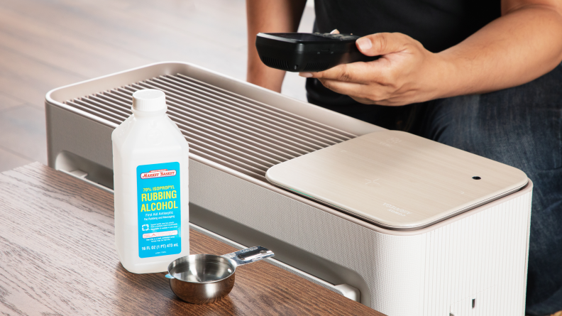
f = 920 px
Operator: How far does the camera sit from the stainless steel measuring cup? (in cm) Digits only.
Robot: 87.0
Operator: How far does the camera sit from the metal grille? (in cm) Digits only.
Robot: 118.6
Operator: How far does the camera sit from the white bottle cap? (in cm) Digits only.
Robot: 84.5
